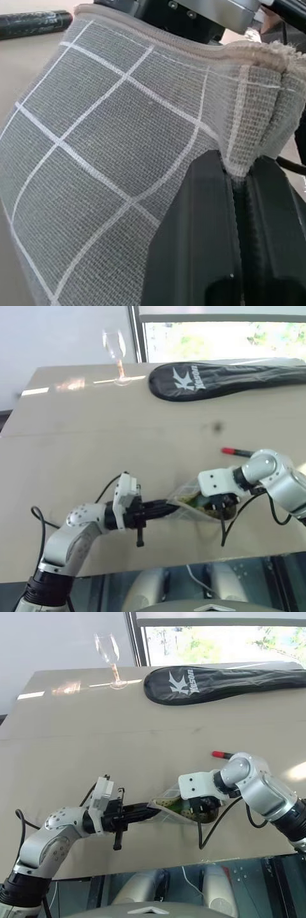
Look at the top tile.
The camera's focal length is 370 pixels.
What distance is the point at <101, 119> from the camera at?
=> That's 14.1 centimetres.
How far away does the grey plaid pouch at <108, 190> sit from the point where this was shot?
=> Around 12.8 centimetres.
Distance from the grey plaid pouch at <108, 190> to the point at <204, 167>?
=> The distance is about 5.4 centimetres.
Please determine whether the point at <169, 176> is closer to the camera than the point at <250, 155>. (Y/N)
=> N
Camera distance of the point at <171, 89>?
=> Estimated at 13.0 centimetres.
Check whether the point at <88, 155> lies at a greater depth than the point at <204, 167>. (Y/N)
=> Y
